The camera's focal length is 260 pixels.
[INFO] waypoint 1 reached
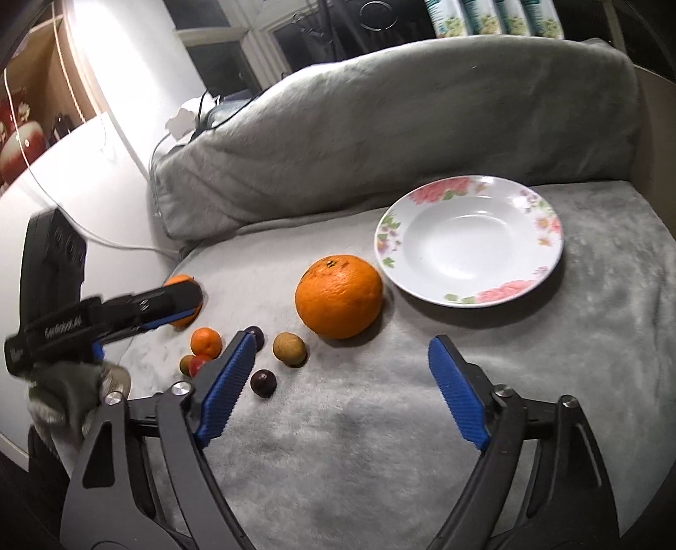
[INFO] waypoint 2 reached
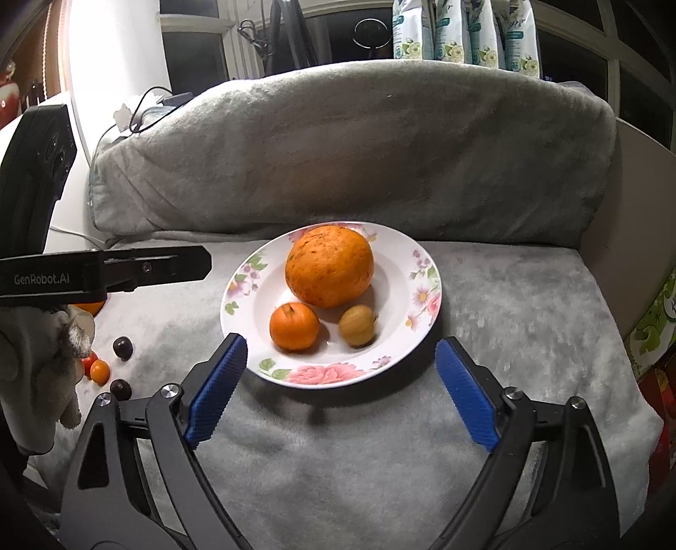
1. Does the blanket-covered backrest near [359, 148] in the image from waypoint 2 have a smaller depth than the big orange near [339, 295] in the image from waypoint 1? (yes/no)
no
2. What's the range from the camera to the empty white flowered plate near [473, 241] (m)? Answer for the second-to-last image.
0.23 m
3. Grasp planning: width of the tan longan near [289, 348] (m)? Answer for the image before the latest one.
0.03 m
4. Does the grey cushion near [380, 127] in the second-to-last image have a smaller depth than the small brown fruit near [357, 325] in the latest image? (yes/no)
no
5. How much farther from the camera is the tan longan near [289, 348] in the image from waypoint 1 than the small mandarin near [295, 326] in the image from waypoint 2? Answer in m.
0.03 m
